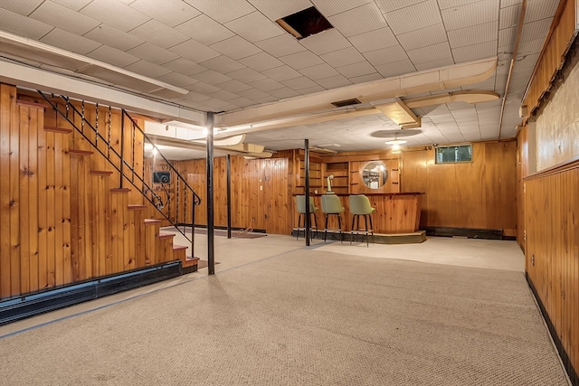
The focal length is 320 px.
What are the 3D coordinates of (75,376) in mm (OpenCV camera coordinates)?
(-1362, 1169, 2014)

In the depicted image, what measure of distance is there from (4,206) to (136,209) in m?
1.28

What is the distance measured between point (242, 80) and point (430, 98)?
251cm

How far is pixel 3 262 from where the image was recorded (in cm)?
293

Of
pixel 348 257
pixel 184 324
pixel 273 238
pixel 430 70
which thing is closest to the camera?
pixel 184 324

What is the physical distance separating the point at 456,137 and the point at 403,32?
581 centimetres

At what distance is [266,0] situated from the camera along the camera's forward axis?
84.0 inches

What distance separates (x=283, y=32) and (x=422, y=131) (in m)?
5.08

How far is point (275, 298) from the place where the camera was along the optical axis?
135 inches

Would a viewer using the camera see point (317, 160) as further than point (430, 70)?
Yes

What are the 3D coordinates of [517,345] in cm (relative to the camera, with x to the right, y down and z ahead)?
(169, 114, 235)

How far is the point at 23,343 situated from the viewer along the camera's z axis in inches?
98.0

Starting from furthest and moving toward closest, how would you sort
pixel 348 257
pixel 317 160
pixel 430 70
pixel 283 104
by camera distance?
pixel 317 160
pixel 348 257
pixel 283 104
pixel 430 70

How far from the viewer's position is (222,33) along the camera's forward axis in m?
2.58

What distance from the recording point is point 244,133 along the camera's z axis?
5.84 metres

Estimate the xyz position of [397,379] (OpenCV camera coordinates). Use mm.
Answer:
(662, 1141, 1937)

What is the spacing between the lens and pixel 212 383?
1.91 metres

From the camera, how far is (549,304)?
2.65m

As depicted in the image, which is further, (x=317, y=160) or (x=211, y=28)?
(x=317, y=160)

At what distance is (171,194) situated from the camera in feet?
37.2

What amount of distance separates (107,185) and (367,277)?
3471 millimetres

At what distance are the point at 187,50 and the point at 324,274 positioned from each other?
10.6 ft
